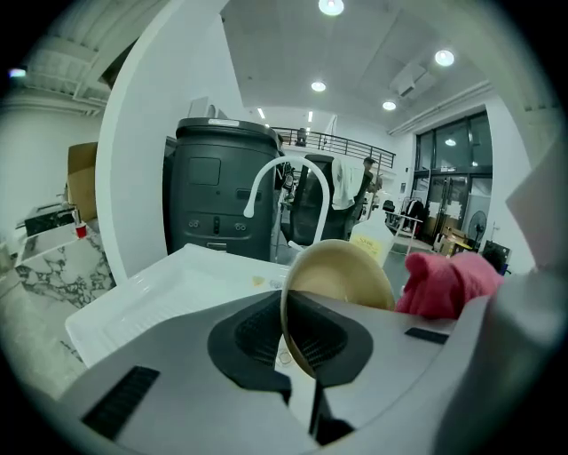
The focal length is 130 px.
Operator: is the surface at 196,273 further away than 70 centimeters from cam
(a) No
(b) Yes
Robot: (a) No
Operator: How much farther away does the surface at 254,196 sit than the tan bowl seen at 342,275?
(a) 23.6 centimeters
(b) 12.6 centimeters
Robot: (a) 23.6 centimeters
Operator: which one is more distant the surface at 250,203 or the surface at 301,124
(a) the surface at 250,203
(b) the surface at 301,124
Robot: (b) the surface at 301,124
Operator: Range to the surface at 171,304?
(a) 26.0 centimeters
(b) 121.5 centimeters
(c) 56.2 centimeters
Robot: (a) 26.0 centimeters
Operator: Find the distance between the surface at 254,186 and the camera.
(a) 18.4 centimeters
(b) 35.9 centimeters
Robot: (b) 35.9 centimeters
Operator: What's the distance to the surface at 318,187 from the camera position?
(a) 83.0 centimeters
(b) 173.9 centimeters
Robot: (a) 83.0 centimeters
